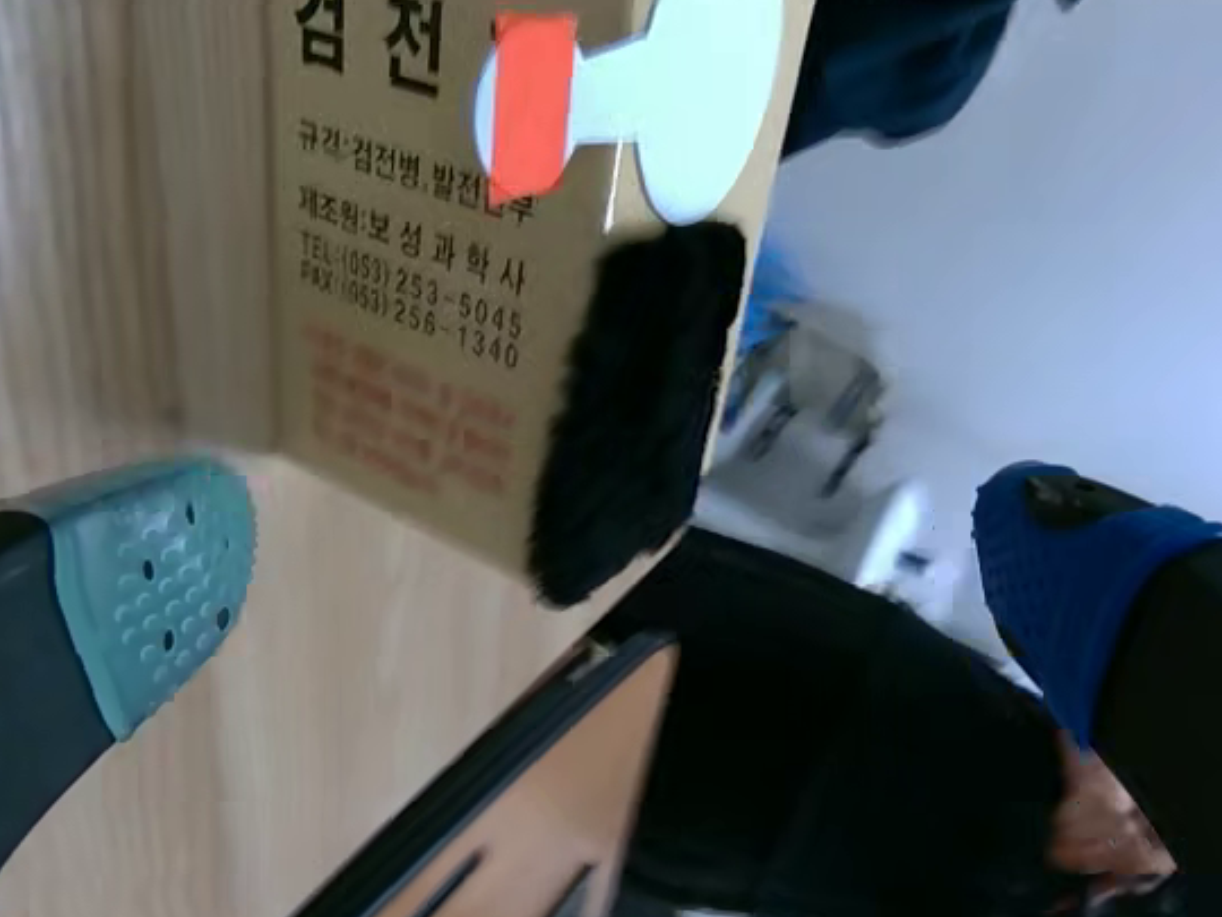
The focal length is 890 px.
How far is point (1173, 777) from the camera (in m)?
0.08
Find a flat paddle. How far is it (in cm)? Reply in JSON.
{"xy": [695, 71], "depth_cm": 19.9}
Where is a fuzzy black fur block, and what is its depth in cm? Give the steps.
Pixel: (625, 420)
Edges: (592, 592), (675, 227)
Apparent size = sqrt((675 - 592)^2 + (592 - 227)^2) = 374 px
Actual size ≈ 9.9 cm
Distance = focal length * actual size / apparent size = 890 * 9.9 / 374 = 23.6 cm
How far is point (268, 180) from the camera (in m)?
0.23
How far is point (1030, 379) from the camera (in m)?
1.83
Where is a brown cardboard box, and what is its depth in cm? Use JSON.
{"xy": [385, 225], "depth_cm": 21.5}
